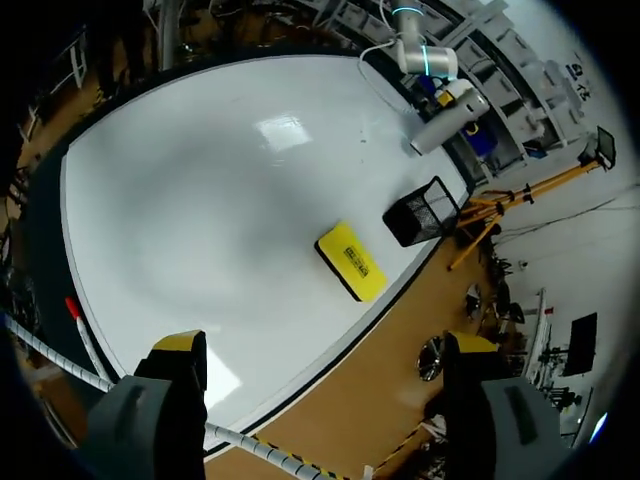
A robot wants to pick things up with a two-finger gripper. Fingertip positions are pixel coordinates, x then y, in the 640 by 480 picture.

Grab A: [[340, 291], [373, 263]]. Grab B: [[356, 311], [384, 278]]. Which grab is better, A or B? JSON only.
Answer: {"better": "A", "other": "slips"}

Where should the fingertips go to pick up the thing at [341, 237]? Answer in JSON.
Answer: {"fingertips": [[331, 290], [370, 250]]}

